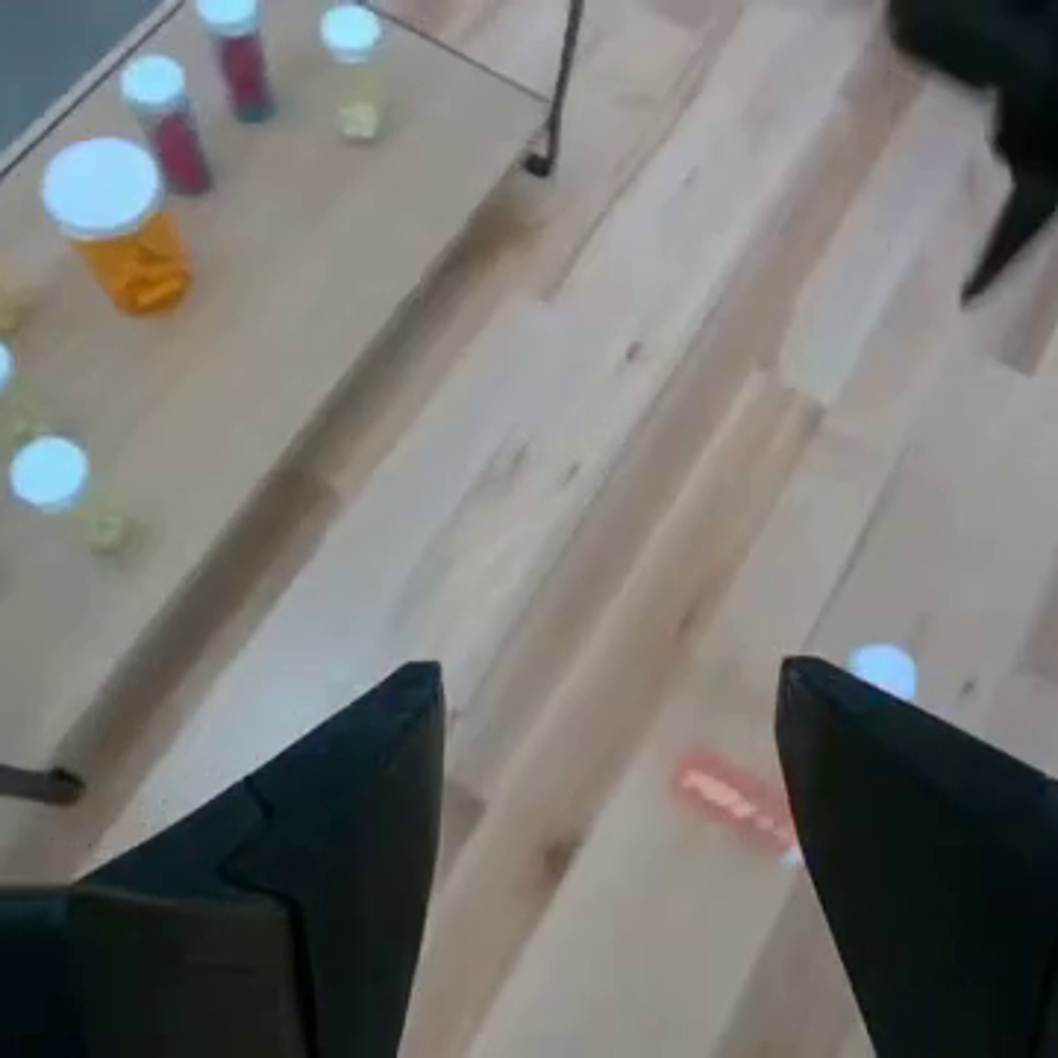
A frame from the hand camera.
Could you tell me whether the white round cap at <98, 177> would fit into a gap 0.089 meters wide? Yes or no?
Yes

How far into the scene is the white round cap at <98, 177>, counting from the camera (metres)?
It's roughly 0.377 meters from the lens.

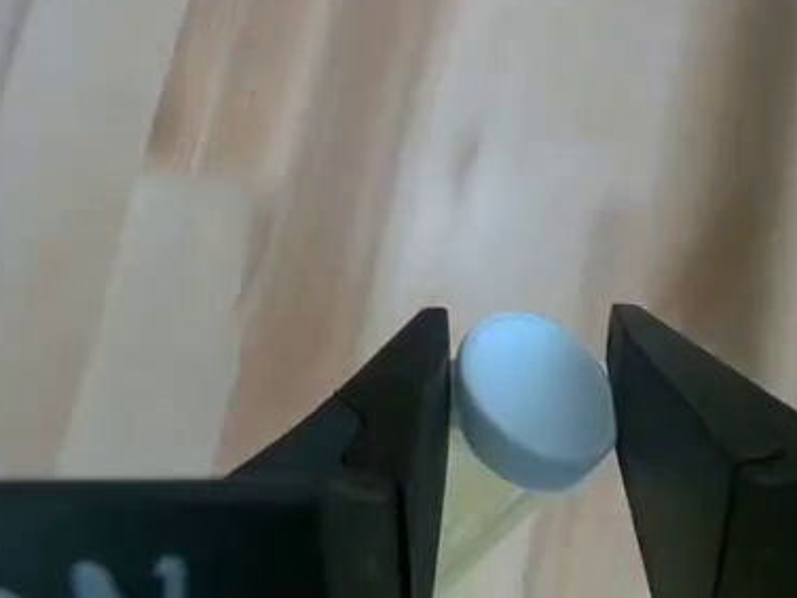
How far into the scene is the white cap at <531, 383>, counting from the camera (metres)?
It's roughly 0.100 meters from the lens.

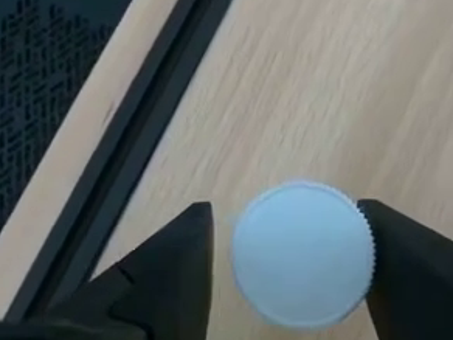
How far into the scene is the white cap at <303, 241>, counting from the camera (metres)?
It's roughly 0.087 meters from the lens.

